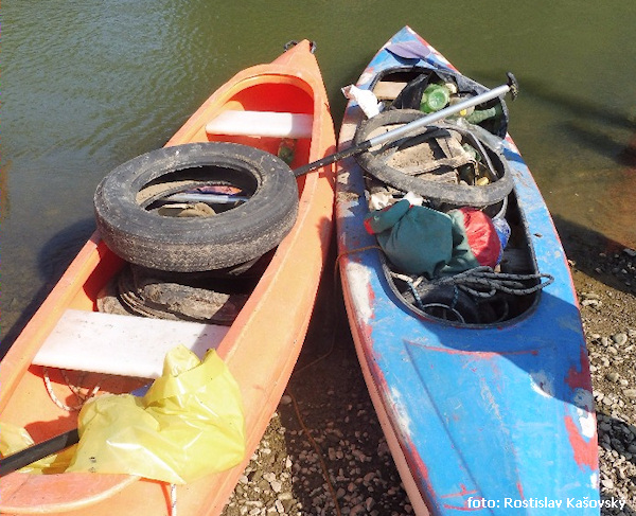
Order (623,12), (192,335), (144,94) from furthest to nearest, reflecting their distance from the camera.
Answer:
1. (623,12)
2. (144,94)
3. (192,335)

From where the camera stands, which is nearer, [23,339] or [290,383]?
[23,339]

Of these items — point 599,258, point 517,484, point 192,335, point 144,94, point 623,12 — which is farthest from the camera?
point 623,12

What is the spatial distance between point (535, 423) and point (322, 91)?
3514 mm

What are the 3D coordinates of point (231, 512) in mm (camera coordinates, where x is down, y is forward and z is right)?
(1487, 3229, -505)

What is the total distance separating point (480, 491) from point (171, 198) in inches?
110

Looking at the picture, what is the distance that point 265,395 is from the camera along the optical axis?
3.06 meters

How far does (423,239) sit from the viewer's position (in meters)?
3.41

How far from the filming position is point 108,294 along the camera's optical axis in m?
3.67

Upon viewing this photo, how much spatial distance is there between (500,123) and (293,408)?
3.28 meters

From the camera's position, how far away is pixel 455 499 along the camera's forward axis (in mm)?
2549

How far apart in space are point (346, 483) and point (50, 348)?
6.18ft

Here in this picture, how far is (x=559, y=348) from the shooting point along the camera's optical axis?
10.1ft

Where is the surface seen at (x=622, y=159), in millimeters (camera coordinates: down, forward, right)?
(-1135, 6355, 3508)

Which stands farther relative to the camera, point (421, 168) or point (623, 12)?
point (623, 12)

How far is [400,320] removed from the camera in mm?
3273

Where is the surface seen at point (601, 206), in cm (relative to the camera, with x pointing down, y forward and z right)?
(-53, 566, 291)

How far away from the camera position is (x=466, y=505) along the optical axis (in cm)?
252

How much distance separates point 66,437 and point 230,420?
689mm

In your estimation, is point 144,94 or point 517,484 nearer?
point 517,484

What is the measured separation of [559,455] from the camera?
266 cm

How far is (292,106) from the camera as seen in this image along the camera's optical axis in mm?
5723

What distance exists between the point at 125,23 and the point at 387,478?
349 inches
